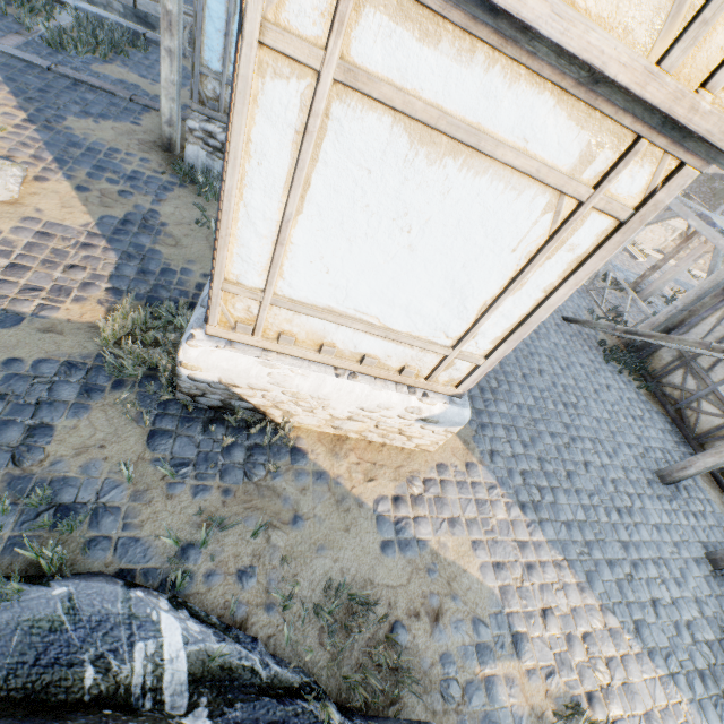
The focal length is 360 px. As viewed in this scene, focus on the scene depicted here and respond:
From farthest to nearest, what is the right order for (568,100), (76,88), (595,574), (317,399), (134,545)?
(76,88), (595,574), (317,399), (134,545), (568,100)

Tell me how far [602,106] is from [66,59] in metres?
10.8

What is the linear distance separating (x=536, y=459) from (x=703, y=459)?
9.98 ft

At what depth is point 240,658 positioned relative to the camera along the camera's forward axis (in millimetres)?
2875

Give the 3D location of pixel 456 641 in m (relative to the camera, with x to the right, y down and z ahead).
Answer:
(0.97, 2.86, 3.70)

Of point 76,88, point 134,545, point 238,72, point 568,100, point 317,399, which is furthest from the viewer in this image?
point 76,88

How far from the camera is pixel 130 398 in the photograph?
393cm

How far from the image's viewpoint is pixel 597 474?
6.14 m

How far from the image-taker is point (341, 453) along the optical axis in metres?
4.51

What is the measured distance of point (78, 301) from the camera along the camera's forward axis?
4.40m

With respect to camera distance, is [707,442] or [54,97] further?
[707,442]

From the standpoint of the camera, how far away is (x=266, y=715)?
104 inches

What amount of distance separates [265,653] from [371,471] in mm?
2059

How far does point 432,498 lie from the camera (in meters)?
4.62

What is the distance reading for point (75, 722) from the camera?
6.91 feet

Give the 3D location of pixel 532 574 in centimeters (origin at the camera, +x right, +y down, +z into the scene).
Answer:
(212, 264, 450)

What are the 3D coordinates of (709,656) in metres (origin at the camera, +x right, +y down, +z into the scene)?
(4.58, 3.88, 4.77)

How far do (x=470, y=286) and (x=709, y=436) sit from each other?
806cm

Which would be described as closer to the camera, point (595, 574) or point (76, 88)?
point (595, 574)

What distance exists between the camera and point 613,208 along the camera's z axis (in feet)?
8.69

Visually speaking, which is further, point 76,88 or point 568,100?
point 76,88

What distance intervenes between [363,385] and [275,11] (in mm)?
3006

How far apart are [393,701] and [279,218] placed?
13.8ft
